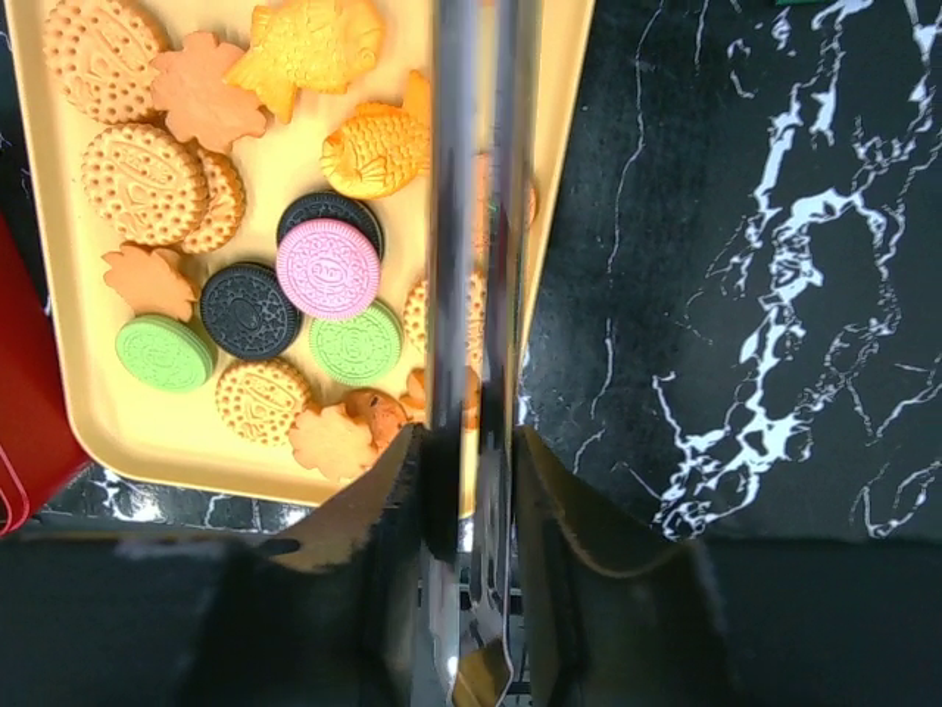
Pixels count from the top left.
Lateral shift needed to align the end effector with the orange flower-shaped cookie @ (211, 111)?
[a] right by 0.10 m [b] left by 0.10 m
b
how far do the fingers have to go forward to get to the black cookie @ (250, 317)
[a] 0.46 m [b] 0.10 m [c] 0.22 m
b
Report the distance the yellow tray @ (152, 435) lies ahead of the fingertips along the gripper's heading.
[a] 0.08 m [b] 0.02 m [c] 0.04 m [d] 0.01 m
a
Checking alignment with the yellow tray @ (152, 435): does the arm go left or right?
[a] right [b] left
b
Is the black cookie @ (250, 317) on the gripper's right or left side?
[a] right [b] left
b
